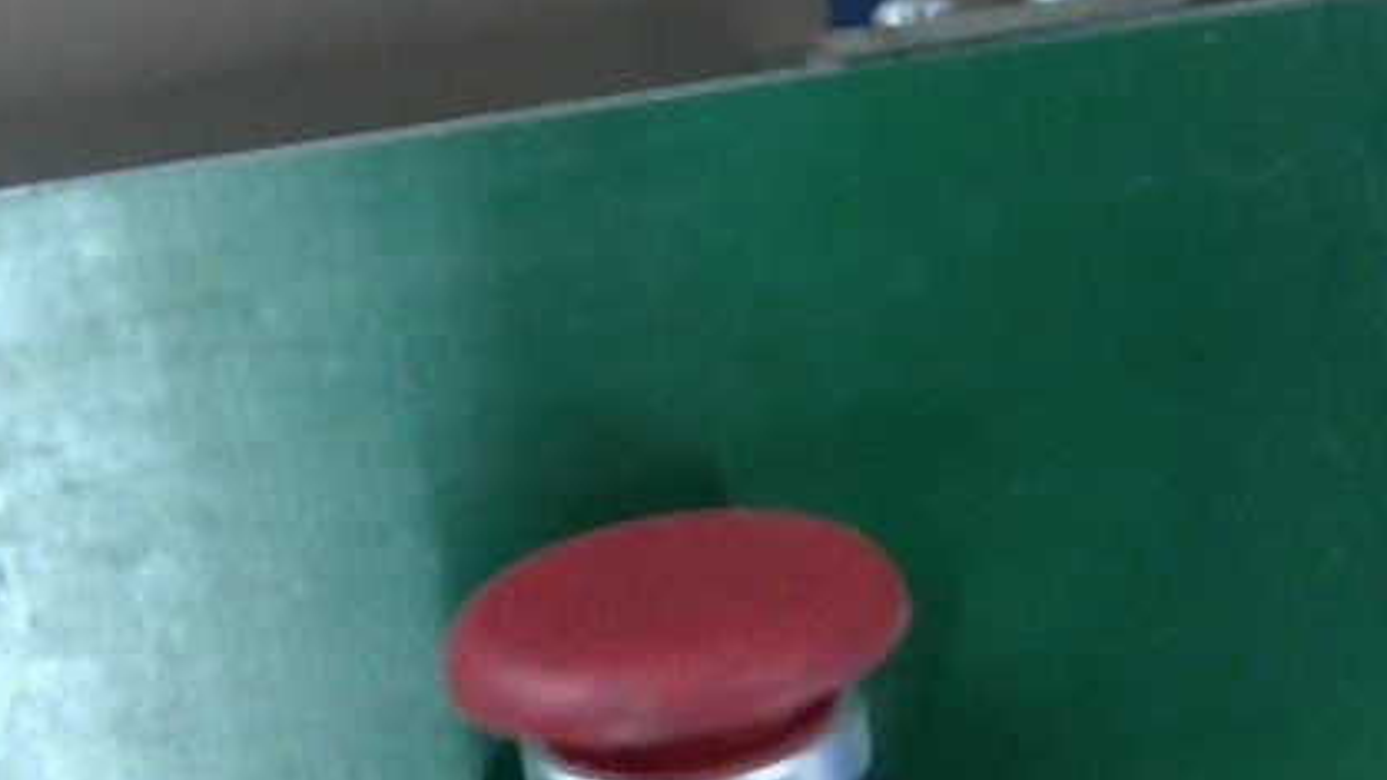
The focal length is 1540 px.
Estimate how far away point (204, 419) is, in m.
0.153
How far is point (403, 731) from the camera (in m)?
0.159
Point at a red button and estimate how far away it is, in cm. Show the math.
Position in the image: (685, 645)
Opposite edges: (445, 668), (907, 626)
Size in the image = √((907 - 445)² + (668 - 626)²) = 464 px
True size ≈ 4.1 cm
Depth = focal length · true size / size in the image = 1540 · 4.1 / 464 = 13.6 cm
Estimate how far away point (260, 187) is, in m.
0.148
